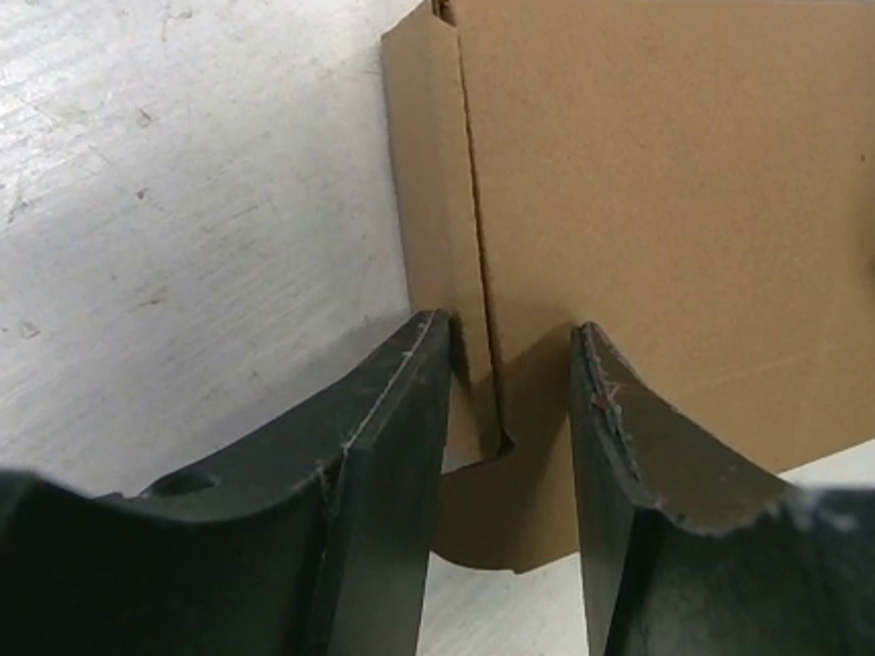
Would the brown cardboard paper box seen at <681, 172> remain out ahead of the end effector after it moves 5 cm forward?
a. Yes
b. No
b. No
